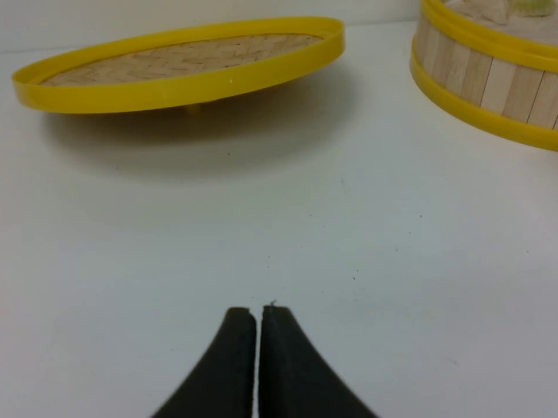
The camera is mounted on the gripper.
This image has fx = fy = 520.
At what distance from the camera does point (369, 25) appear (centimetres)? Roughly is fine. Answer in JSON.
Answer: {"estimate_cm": 56}
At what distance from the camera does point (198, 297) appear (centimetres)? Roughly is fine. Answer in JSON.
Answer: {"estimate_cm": 29}
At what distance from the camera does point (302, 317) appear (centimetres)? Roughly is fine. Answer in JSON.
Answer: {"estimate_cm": 28}
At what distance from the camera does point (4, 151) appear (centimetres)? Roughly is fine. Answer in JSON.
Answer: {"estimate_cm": 39}
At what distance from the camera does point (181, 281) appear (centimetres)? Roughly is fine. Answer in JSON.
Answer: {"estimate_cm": 29}
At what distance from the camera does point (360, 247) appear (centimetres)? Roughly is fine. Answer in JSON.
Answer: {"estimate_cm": 32}
